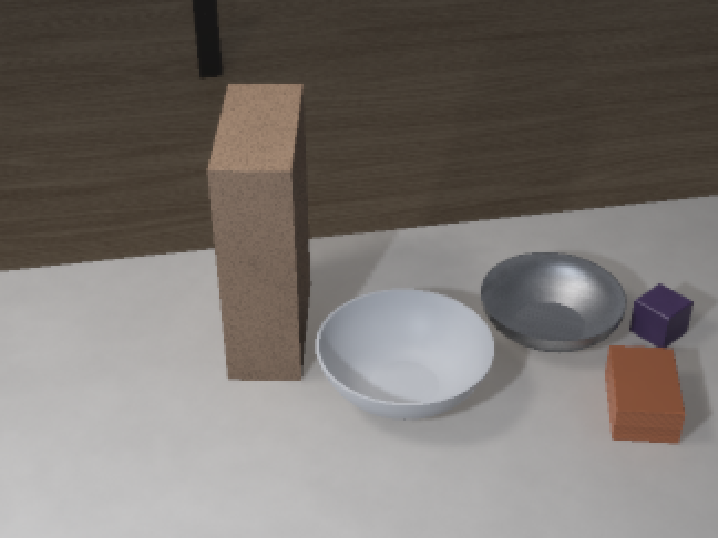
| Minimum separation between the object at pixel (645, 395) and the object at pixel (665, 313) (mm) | 40 |
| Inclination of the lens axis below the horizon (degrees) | 37 |
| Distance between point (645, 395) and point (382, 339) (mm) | 257 |
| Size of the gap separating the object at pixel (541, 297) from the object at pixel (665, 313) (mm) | 8 |
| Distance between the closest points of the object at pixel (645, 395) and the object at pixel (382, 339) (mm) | 110 |
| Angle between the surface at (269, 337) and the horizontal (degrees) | 90 |
